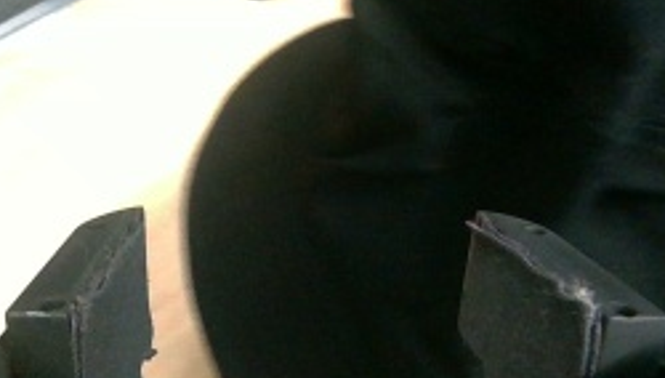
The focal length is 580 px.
the surface at 33,158 / the surface at 35,230 distance ... 5.1 cm
the surface at 123,11 / the surface at 136,145 distance ... 12.0 cm
the surface at 147,1 / the surface at 1,219 distance ... 19.5 cm
the surface at 33,158 z distance from camera ... 34.0 cm
the surface at 1,219 camera range ... 31.8 cm
measured depth of the surface at 136,145 ... 35.4 cm
